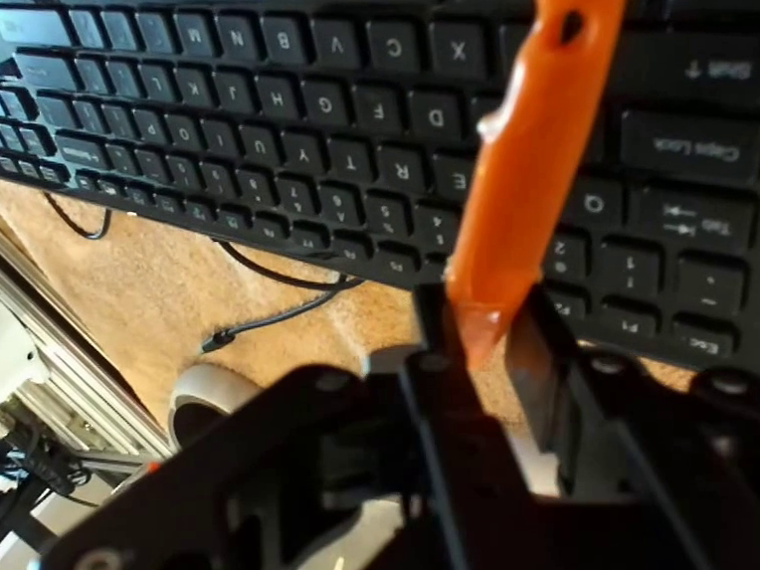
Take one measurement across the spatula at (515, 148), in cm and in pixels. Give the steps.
Physical size ≈ 1.8 cm
Edges: (479, 136), (576, 170)
Size in the image = √((576 - 479)² + (170 - 136)²) = 103 px
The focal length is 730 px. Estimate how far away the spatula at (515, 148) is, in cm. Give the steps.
Distance = focal length × physical size / size in the image = 730 × 1.8 / 103 = 12.8 cm
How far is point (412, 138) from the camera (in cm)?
20.7
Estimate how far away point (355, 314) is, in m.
0.34
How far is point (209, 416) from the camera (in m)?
0.51
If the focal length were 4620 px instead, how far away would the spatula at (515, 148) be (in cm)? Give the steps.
Distance = focal length × physical size / size in the image = 4620 × 1.8 / 103 = 80.7 cm
